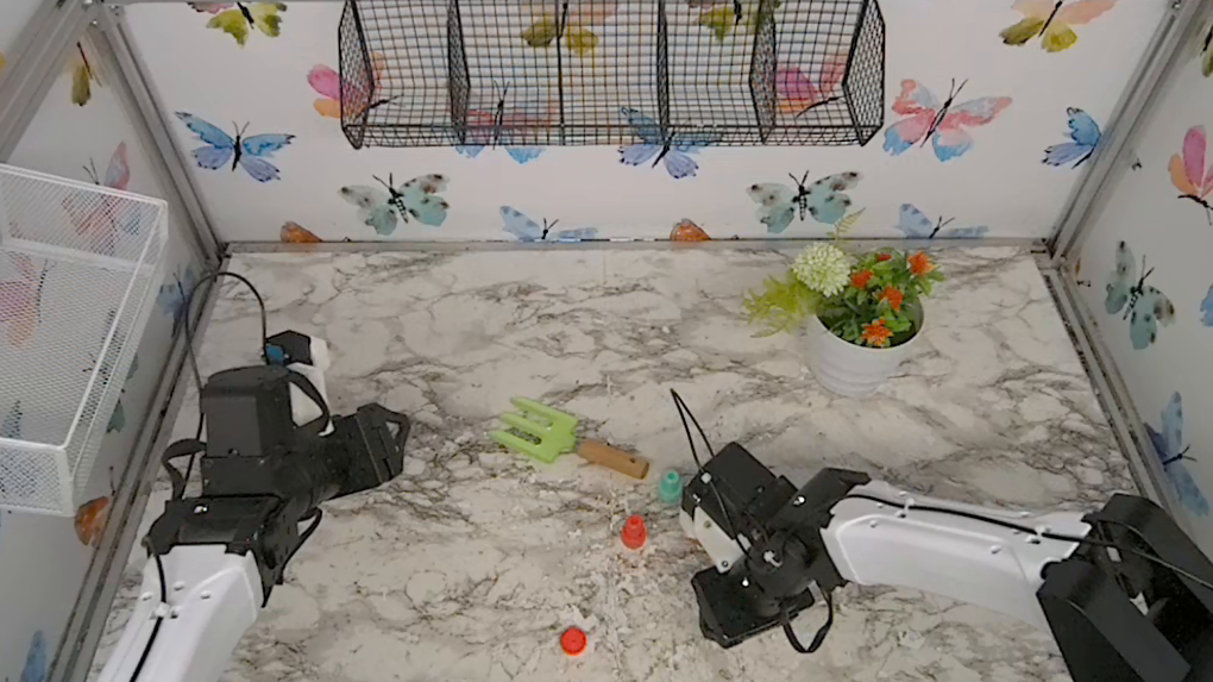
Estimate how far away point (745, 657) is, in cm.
88.0
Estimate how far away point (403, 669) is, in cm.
87.6
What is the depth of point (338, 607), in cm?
91.1
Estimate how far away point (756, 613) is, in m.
0.79
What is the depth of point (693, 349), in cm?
112.4
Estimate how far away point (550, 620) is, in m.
0.91
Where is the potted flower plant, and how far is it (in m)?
(858, 311), 0.993 m
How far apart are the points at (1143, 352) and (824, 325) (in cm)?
43.9
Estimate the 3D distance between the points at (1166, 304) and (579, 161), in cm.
73.3
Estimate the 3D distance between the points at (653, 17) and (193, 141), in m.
0.60
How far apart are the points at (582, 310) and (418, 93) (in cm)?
33.6
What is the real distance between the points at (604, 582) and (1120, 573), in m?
0.51
